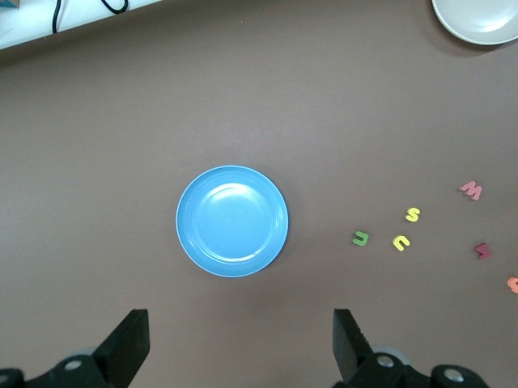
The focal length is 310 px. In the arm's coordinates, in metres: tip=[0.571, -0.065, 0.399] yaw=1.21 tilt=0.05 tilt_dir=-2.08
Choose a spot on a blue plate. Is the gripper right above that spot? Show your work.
Blue plate: pixel (231, 212)
Spot straight below the gripper: (268, 214)
Offset right in the image ≈ -0.067 m
Offset up in the image ≈ 0.004 m
Image right, in the arm's axes = (cos(yaw), sin(yaw)) = (cos(1.21), sin(1.21)) = (0.353, 0.936)
Image up, in the arm's axes = (-sin(yaw), cos(yaw)) = (-0.936, 0.353)
Move = offset right × image right + offset up × image up = -0.067 × (0.353, 0.936) + 0.004 × (-0.936, 0.353) = (-0.027, -0.061) m
New position = tip + move = (0.571, -0.065) + (-0.027, -0.061) = (0.544, -0.126) m
Length of the move = √((-0.027)² + (-0.061)²) = 0.067 m
Lined up (within 0.02 m)? 0.067 ≥ 0.02, so no
